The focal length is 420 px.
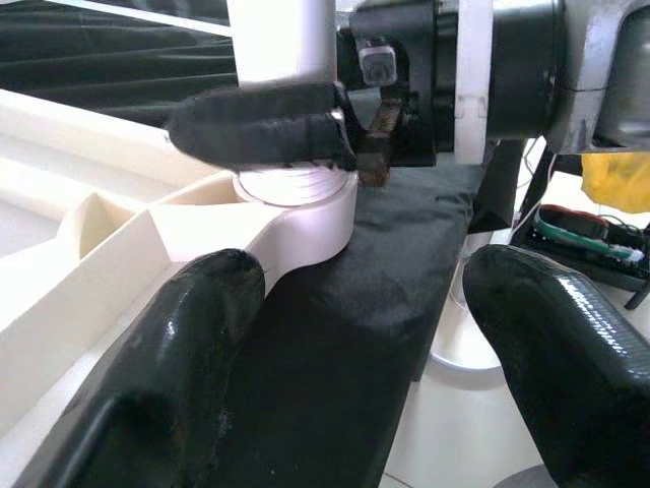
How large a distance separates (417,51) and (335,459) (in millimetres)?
129

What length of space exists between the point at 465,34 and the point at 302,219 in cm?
9.9

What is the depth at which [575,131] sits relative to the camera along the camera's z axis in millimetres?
116

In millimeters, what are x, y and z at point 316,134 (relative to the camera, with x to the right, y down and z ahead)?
(-4, -31, 120)

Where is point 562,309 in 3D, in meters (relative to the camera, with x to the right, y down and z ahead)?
(0.038, 0.011, 0.067)

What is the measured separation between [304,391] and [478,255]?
0.090 metres

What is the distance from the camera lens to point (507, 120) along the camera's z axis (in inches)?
4.95

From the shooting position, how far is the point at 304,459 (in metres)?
0.134

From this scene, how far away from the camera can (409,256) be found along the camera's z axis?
0.708 feet

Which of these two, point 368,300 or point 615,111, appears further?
point 368,300

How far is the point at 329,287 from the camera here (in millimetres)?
199

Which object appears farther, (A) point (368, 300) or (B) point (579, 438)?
(A) point (368, 300)

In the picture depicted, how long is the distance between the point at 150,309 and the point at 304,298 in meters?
0.128

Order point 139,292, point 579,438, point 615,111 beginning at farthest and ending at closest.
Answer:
point 139,292 → point 615,111 → point 579,438

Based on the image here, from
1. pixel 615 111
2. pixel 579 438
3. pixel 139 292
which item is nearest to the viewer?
pixel 579 438

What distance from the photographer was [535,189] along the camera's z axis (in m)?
0.816

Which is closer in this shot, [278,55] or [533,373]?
[533,373]

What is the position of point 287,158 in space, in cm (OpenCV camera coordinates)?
(-1.3, -2.6, 12.9)

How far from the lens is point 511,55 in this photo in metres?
0.114

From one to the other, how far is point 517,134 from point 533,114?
0.010 m

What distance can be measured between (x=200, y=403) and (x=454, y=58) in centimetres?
11.1

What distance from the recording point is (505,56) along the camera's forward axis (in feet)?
0.377

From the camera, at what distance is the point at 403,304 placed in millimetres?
190
